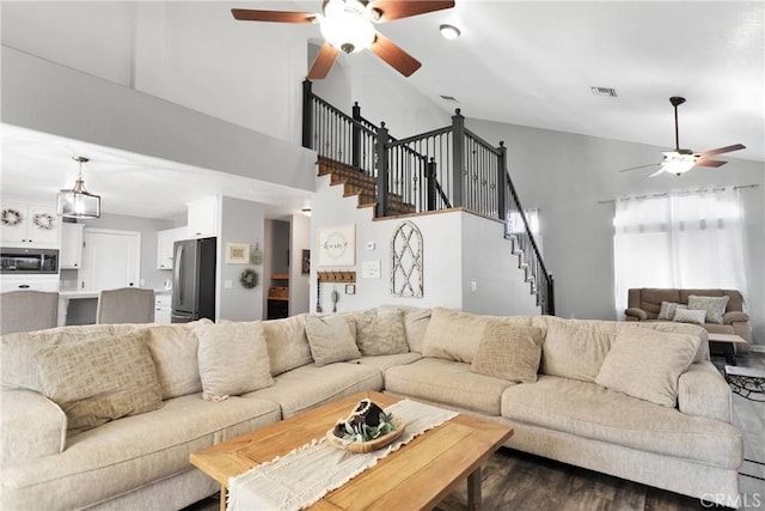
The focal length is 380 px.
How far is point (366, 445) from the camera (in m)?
1.615
